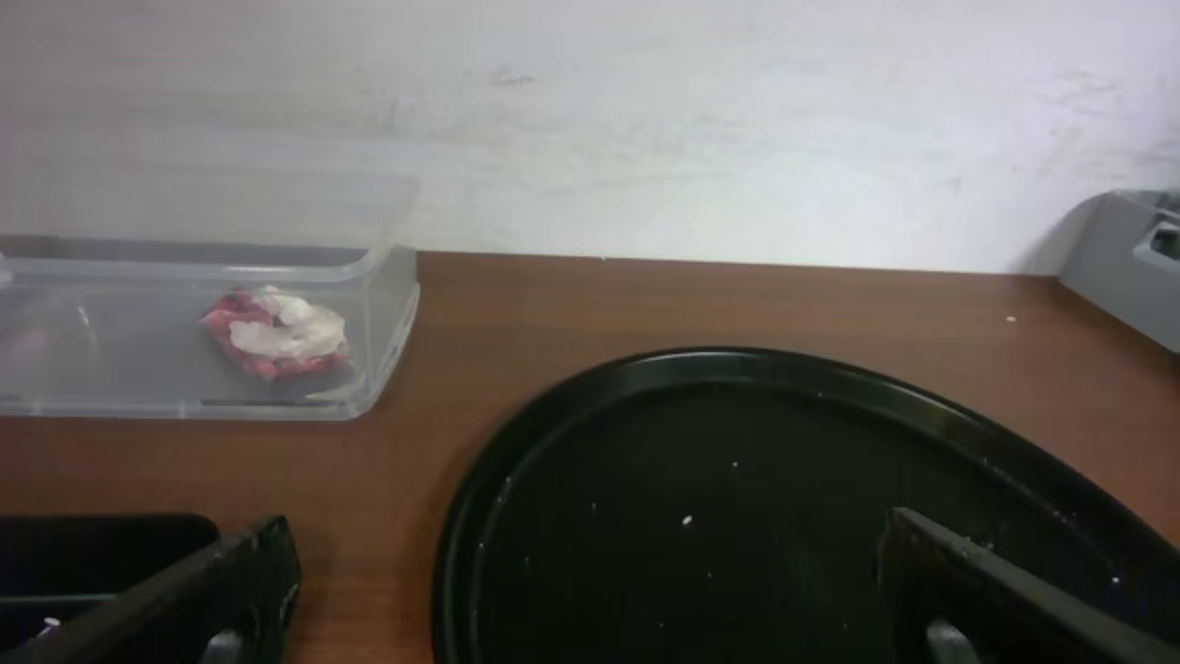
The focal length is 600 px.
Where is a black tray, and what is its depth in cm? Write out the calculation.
Position in the image: (677, 497)
Edge pixels: (451, 507), (1119, 503)
Span in pixels = √((1119 − 451)² + (507 − 503)²) = 668 px
Actual span ≈ 36.4 cm
Depth = focal length × actual span ÷ span in pixels = 600 × 36.4 ÷ 668 = 32.7 cm
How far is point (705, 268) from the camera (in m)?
0.621
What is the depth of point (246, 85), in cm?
52.3
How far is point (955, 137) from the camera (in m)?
0.579
